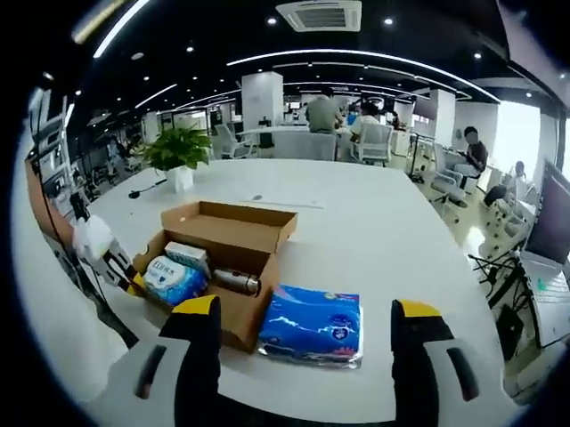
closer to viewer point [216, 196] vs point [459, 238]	Point [216, 196]
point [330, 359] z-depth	21 cm
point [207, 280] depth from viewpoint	36 cm
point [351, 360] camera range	22 cm
